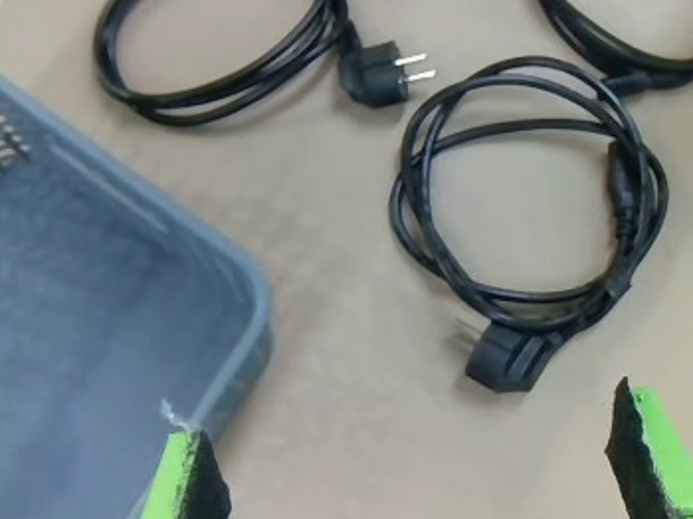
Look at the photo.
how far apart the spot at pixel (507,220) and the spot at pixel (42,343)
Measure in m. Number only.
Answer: 0.281
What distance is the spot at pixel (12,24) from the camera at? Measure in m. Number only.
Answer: 0.443
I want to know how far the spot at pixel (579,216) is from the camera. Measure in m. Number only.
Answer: 0.408
